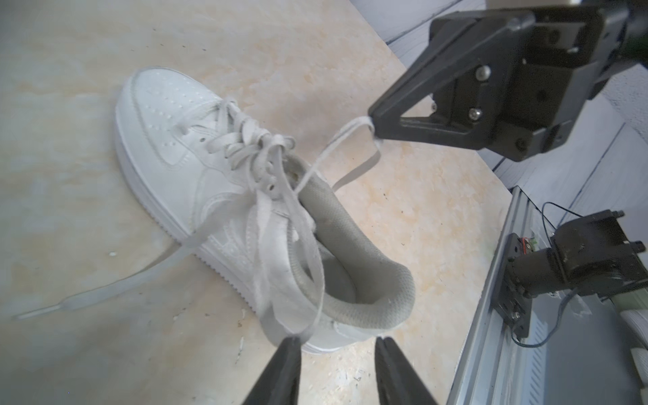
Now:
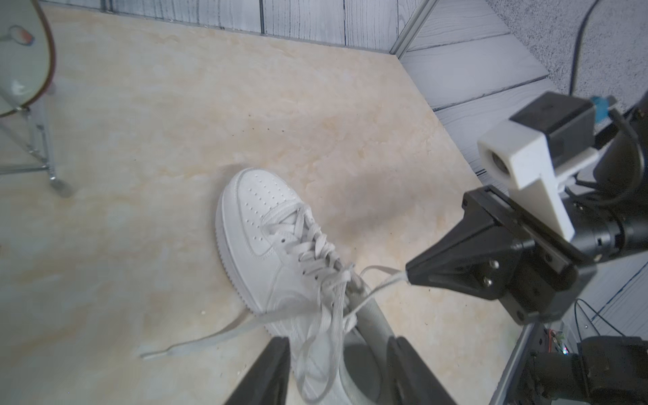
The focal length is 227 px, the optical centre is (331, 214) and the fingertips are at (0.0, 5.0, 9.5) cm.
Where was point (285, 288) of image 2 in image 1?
[212, 193]
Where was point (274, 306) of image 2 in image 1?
[202, 219]
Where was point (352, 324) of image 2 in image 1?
[309, 227]
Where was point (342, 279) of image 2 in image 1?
[272, 142]
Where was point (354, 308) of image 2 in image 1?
[297, 186]
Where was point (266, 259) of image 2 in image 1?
[183, 166]
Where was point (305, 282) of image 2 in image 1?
[236, 178]
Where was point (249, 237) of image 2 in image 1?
[157, 145]
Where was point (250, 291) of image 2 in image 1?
[170, 213]
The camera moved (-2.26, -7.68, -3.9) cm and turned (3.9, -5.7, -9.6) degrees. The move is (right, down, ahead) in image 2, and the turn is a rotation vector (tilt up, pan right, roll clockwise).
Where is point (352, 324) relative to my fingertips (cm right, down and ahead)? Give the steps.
Same point in image 1: (309, 227)
Lens distortion: small
Corrected for the turn = (309, 227) rotated by (-3.9, 5.7, 9.6) degrees = (328, 240)
Shift in y = 240 - 324 = -84 px
Pixels from centre = 240 - 214 = 26 px
Depth = (focal length * move down - pixels from centre * move ahead) / shift = (227 * (-7.68) - 26 * (-3.9)) / (-84) = (-1743.36 - (-101.4)) / (-84) = -1641.96 / (-84) = 19.5 cm
Right of the camera ≈ 1.8 cm
Down from the camera ≈ 8.9 cm
From the fingertips = (right, down, depth) - fingertips = (1.8, 8.9, 19.5) - (0.0, 5.0, 9.5) = (1.8, 3.9, 10.0) cm
Between the fingers? no
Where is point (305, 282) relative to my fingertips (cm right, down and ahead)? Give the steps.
Same point in image 1: (236, 178)
Lens distortion: small
Corrected for the turn = (236, 178) rotated by (-3.9, 5.7, 9.6) degrees = (268, 182)
Shift in y = 182 - 282 = -100 px
Pixels from centre = 182 - 214 = -32 px
Depth = (focal length * move down - pixels from centre * move ahead) / shift = (227 * (-7.68) - (-32) * (-3.9)) / (-100) = (-1743.36 - 124.8) / (-100) = -1868.16 / (-100) = 18.7 cm
Right of the camera ≈ -2.1 cm
Down from the camera ≈ 5.2 cm
From the fingertips = (right, down, depth) - fingertips = (-2.1, 5.2, 18.7) - (0.0, 5.0, 9.5) = (-2.1, 0.2, 9.2) cm
Between the fingers? no
